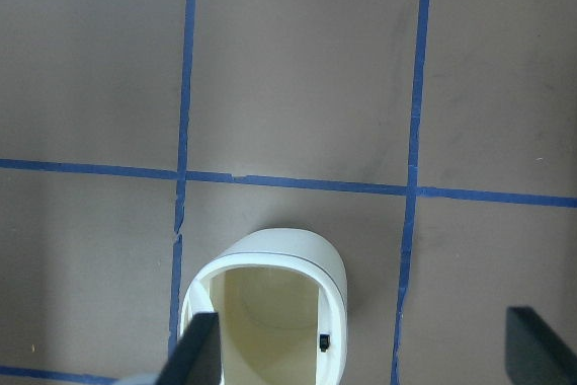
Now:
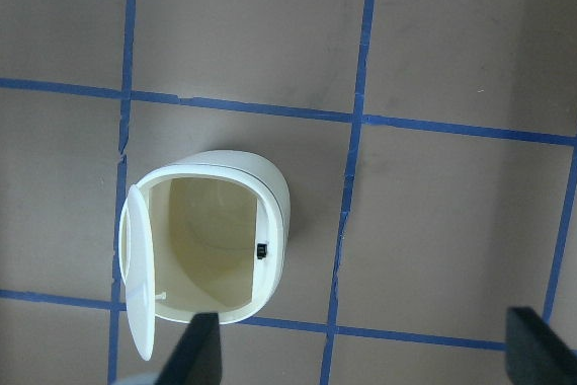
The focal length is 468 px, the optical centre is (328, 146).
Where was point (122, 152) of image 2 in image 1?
[178, 232]
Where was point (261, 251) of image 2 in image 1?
[324, 343]
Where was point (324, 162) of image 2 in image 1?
[379, 237]
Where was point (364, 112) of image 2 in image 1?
[419, 185]
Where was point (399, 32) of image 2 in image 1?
[450, 103]
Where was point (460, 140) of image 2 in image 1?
[520, 210]
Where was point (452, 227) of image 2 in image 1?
[518, 302]
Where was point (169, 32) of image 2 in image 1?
[223, 114]
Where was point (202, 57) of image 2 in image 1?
[255, 136]
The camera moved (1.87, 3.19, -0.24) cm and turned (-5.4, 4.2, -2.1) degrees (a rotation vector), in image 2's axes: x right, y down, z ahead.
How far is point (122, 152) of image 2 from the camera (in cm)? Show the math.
Match in image 1: (178, 232)
Lens distortion: small
With the camera's turn undone = (178, 232) rotated by (5.4, -4.2, 2.1) degrees = (139, 182)
Parallax in y = 182 - 152 = 30 px
Pixels from centre = 182 - 146 = 36 px
Depth = (focal length * move down - pixels from centre * move ahead) / parallax = (468 * 3.19 - 36 * (-0.24)) / 30 = (1492.92 - (-8.64)) / 30 = 1501.56 / 30 = 50.1 cm
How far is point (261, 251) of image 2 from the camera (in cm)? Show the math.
Match in image 1: (324, 343)
Lens distortion: small
With the camera's turn undone = (324, 343) rotated by (5.4, -4.2, 2.1) degrees = (284, 293)
Parallax in y = 293 - 251 = 42 px
Pixels from centre = 293 - 146 = 147 px
Depth = (focal length * move down - pixels from centre * move ahead) / parallax = (468 * 3.19 - 147 * (-0.24)) / 42 = (1492.92 - (-35.28)) / 42 = 1528.2 / 42 = 36.4 cm
